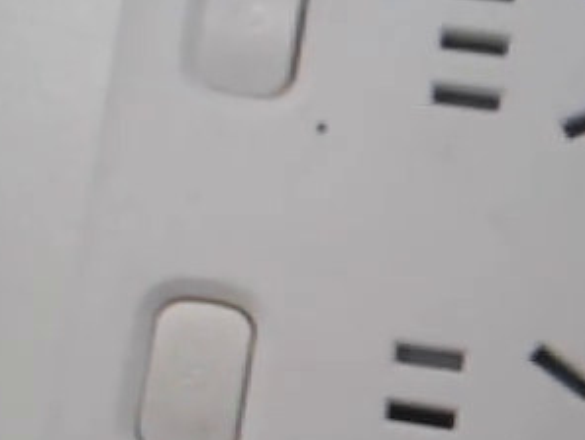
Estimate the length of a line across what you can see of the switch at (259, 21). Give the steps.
Actual span ≈ 1.1 cm
Edge pixels: (203, 12), (300, 28)
Span in the image = √((300 − 203)² + (28 − 12)²) = 98 px
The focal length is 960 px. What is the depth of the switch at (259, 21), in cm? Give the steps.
Depth = focal length × actual span / span in the image = 960 × 1.1 / 98 = 10.8 cm
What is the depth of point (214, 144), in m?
0.104
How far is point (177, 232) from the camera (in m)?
0.103
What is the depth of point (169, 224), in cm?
10.3
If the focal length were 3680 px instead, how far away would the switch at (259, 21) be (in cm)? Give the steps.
Depth = focal length × actual span / span in the image = 3680 × 1.1 / 98 = 41.3 cm
